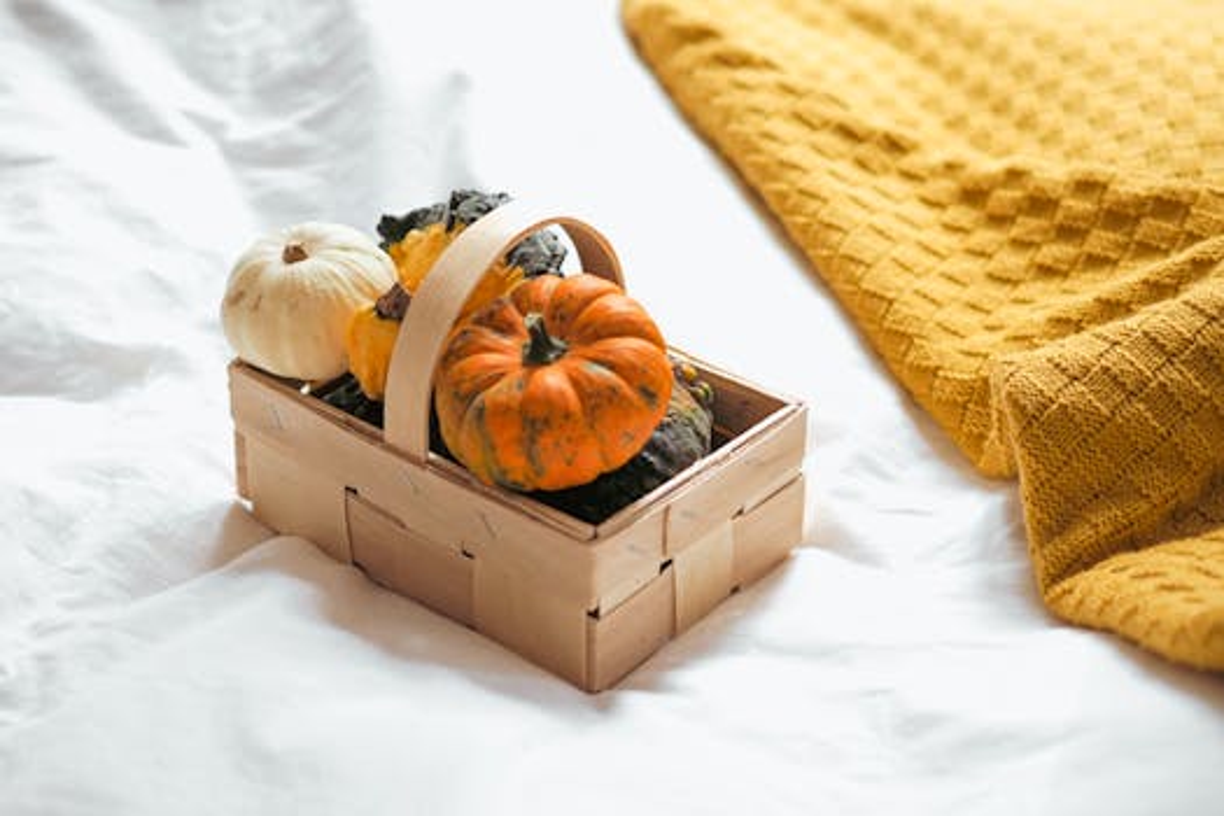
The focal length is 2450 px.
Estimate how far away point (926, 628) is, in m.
1.002
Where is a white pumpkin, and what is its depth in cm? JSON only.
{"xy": [301, 297], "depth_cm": 101.1}
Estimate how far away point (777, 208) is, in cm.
125.2
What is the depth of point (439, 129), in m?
1.290
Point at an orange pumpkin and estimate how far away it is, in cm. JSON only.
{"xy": [553, 383], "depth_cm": 94.1}
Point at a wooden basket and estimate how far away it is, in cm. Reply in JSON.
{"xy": [504, 530], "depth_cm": 96.7}
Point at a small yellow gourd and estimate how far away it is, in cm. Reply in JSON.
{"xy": [395, 304], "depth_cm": 99.6}
